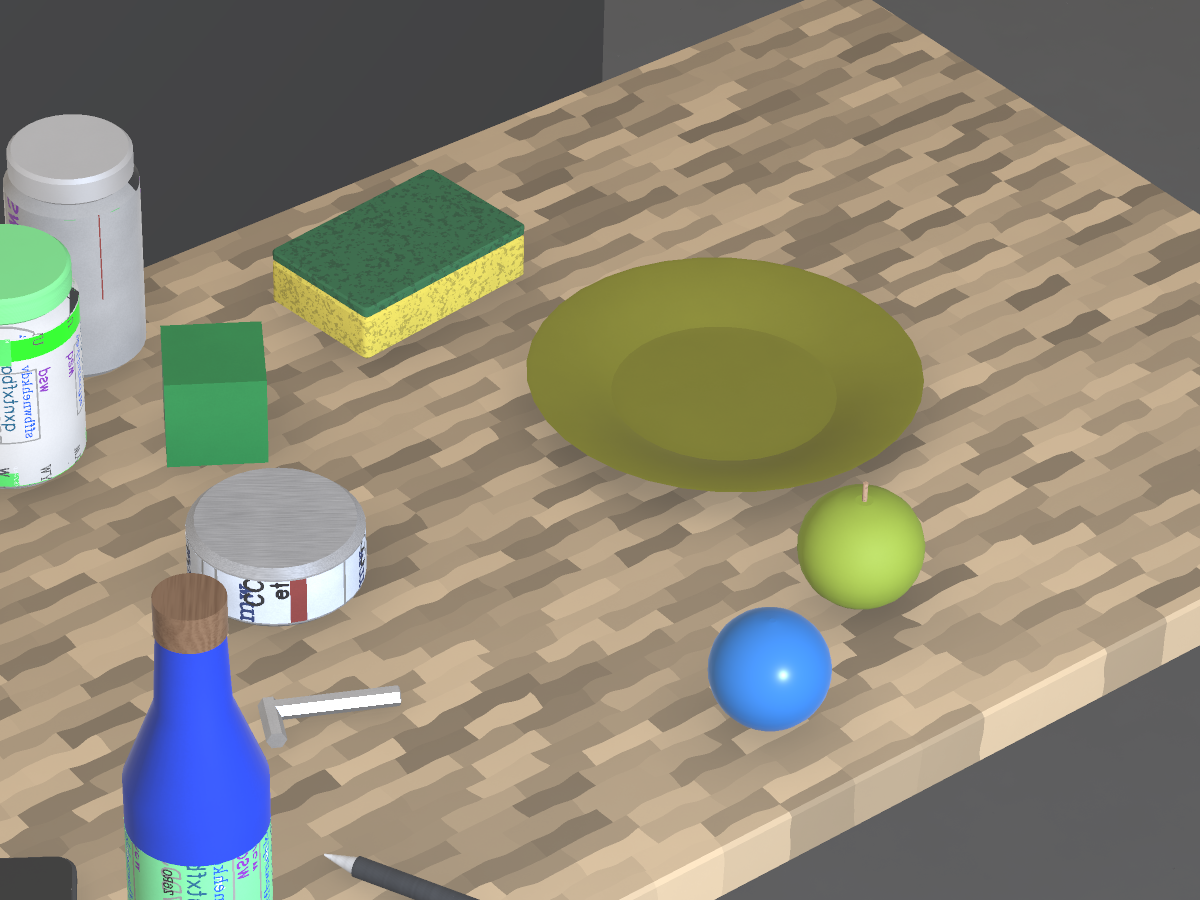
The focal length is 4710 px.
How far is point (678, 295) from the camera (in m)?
2.413
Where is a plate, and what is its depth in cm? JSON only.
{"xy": [725, 374], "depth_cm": 237.2}
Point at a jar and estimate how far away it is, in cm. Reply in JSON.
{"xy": [91, 218], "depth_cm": 230.1}
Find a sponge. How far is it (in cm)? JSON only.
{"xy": [398, 263], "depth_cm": 239.4}
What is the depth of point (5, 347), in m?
2.231
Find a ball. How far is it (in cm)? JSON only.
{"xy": [769, 669], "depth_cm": 212.2}
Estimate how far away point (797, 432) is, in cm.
233.5
